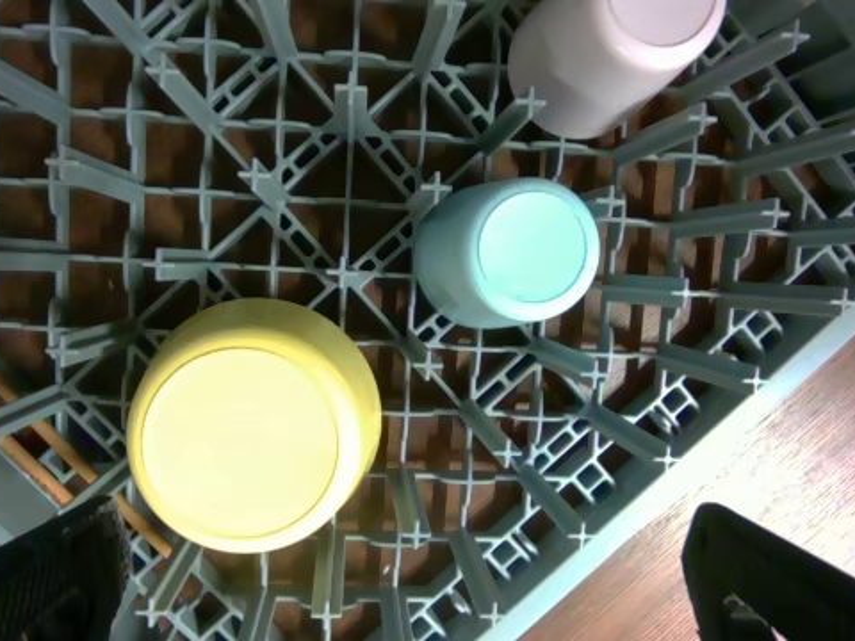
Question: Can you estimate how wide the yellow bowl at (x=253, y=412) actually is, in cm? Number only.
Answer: 10.2

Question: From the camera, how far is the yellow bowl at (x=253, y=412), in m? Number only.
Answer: 0.238

